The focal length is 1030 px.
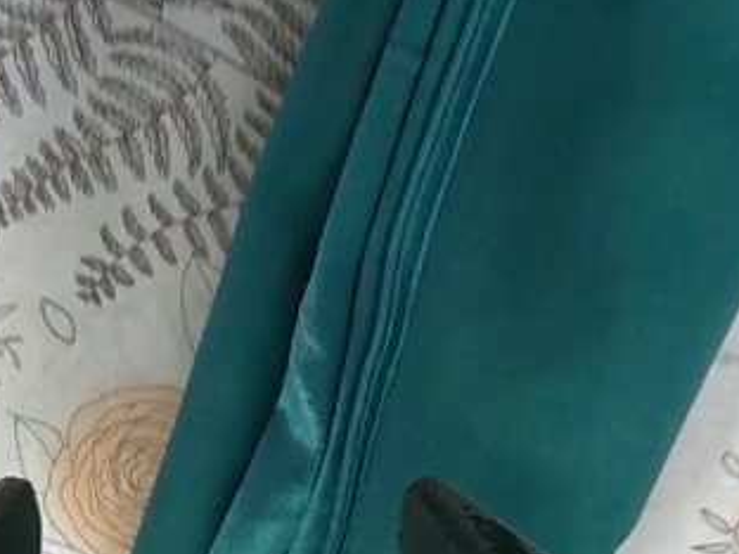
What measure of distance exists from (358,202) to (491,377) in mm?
39

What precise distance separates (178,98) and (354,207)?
36mm

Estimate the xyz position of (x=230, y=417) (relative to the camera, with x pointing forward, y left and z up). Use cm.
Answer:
(17.7, 2.4, -2.5)

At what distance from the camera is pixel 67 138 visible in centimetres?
17.6

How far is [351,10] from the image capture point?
0.542 feet

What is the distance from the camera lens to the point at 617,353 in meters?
0.18

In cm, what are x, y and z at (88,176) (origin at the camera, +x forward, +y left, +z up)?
(17.7, 4.9, 1.8)

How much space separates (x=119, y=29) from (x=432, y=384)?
0.08 meters

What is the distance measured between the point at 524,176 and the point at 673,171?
2.4 centimetres

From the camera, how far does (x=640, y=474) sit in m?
0.19

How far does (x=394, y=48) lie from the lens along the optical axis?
16.5 cm

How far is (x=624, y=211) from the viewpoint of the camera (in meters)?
0.18

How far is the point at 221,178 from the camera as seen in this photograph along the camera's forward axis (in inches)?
7.04

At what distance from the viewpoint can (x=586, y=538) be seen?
18.8 cm

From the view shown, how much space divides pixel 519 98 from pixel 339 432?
2.43 inches

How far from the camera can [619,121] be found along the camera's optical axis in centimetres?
17.4

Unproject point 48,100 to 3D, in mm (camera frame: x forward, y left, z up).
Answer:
(174, 56, 31)
